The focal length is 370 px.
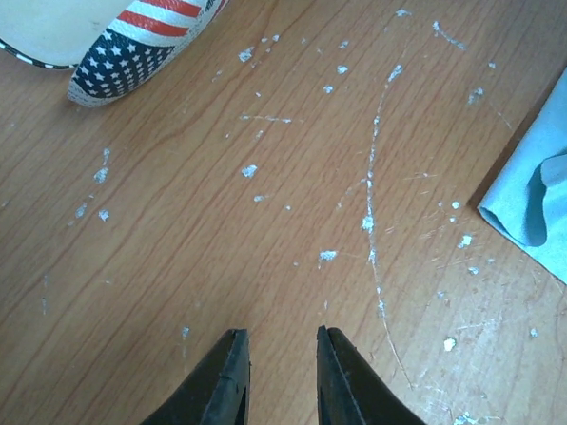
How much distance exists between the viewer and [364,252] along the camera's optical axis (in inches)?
5.76

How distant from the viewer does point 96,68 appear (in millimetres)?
111

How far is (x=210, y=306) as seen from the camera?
0.137 m

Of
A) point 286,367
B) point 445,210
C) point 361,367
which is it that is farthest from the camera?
point 445,210

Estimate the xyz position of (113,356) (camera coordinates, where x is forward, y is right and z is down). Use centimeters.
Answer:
(13.0, -6.0, 5.1)

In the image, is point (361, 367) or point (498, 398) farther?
point (498, 398)

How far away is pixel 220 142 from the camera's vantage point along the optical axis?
0.155 m

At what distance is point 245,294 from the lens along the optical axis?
0.455 feet

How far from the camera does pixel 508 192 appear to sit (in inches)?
6.03

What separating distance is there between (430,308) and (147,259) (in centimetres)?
10.9

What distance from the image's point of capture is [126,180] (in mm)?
148

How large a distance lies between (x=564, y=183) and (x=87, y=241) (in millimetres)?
195

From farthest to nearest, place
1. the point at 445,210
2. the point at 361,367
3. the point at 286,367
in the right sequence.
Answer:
1. the point at 445,210
2. the point at 286,367
3. the point at 361,367

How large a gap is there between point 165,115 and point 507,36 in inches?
6.53

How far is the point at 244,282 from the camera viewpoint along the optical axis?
0.140 meters

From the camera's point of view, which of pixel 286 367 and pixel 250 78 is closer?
pixel 286 367

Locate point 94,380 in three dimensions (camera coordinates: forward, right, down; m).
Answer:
(0.127, -0.066, 0.059)

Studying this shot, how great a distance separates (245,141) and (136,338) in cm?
8.7

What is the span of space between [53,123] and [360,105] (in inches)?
5.13

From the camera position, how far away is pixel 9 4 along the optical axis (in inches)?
5.62

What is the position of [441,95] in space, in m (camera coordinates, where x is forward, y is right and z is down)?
(0.169, 0.071, -0.053)

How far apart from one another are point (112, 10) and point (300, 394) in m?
0.178

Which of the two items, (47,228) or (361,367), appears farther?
(47,228)
